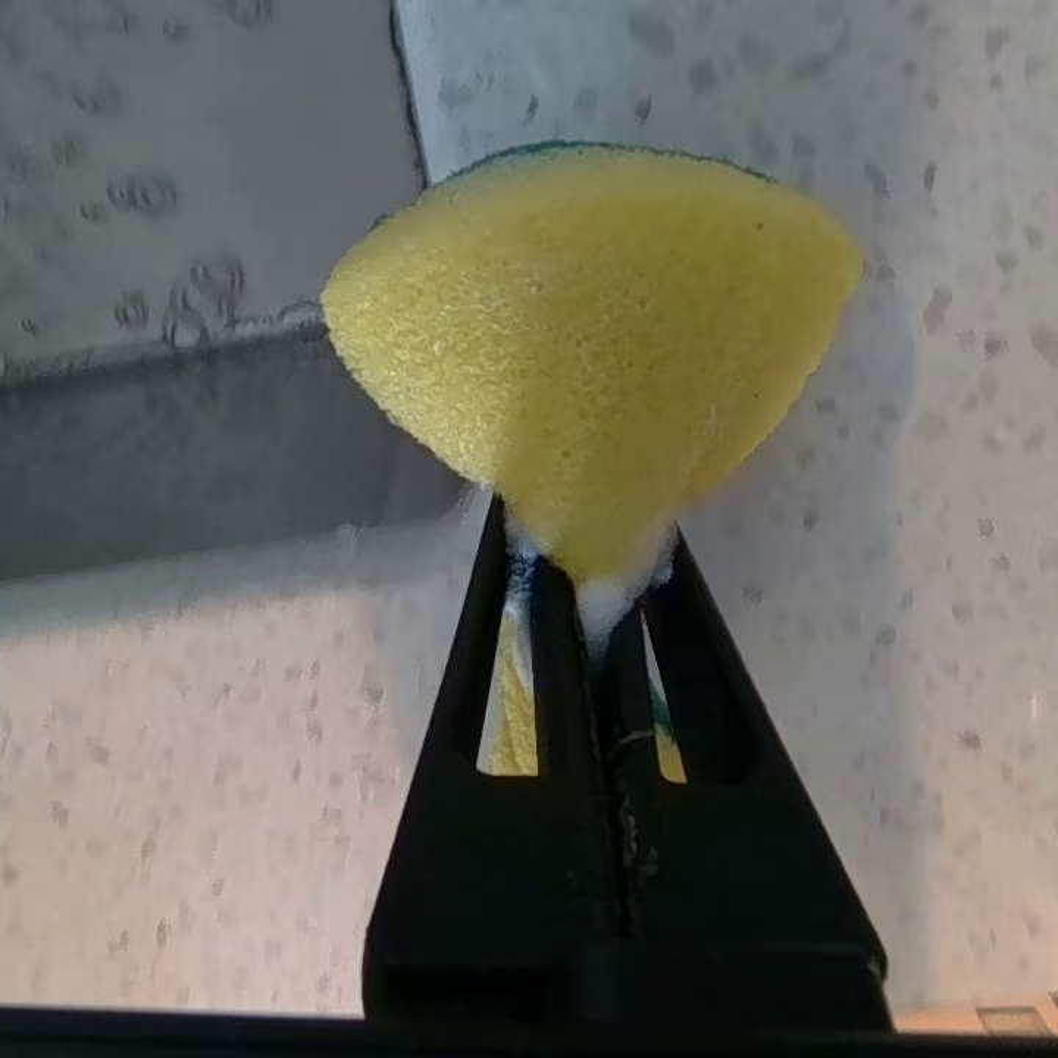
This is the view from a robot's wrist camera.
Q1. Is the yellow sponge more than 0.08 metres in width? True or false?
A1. false

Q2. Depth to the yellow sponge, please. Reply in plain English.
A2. Close to 0.097 metres.

